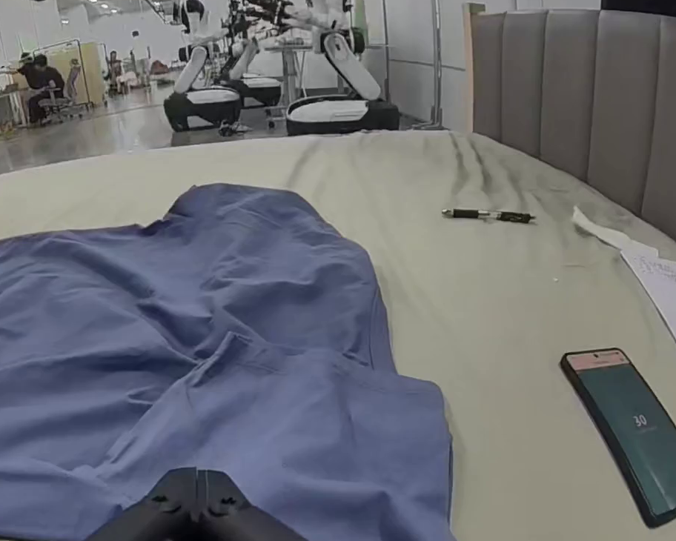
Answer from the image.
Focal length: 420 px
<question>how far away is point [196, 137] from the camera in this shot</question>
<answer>The depth is 3465 mm.</answer>
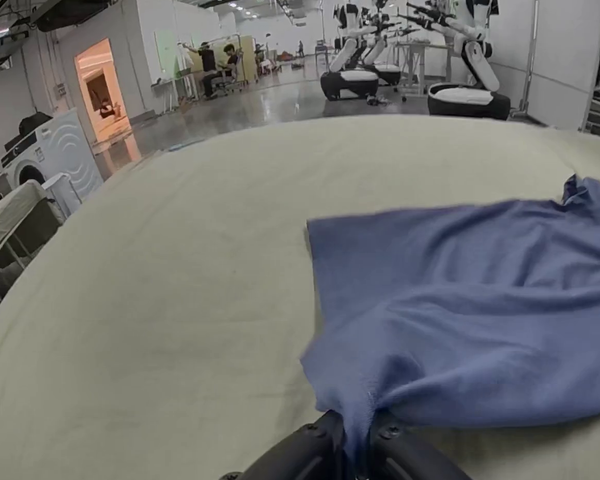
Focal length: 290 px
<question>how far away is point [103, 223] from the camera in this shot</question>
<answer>The depth is 601 mm.</answer>
